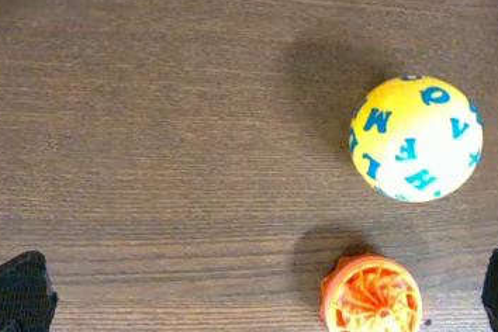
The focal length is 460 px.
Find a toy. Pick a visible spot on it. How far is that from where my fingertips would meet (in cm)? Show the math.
Where the fingertips would meet: at (269, 275), depth: about 9.5 cm
Toy: at (370, 289), depth: about 23.8 cm
Forward = object depth - fingertip depth = 23.8 - 9.5 = 14.3 cm
Right of the fingertips: about 5.1 cm
Down from the fingertips: about 5.8 cm
Straight-line distance = sqrt(forward^2 + right^2 + down^2) = sqrt(14.3^2 + 5.1^2 + 5.8^2) = 16.3 cm
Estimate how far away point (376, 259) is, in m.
0.24
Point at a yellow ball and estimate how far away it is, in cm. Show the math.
Position in the image: (417, 134)
Edges: (349, 139), (481, 139)
Apparent size = 481 - 349 = 132 px
True size: about 6.3 cm
Distance = focal length * true size / apparent size = 460 * 6.3 / 132 = 22.0 cm
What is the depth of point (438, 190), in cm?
22.0
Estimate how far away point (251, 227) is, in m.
0.26
